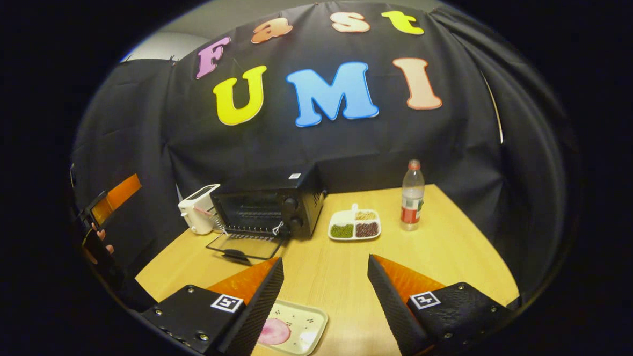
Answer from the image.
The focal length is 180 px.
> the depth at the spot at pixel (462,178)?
In this image, the depth of the spot at pixel (462,178) is roughly 0.577 m.
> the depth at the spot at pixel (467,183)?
In this image, the depth of the spot at pixel (467,183) is roughly 0.574 m.
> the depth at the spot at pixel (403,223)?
In this image, the depth of the spot at pixel (403,223) is roughly 0.416 m.
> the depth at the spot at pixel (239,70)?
In this image, the depth of the spot at pixel (239,70) is roughly 0.608 m.
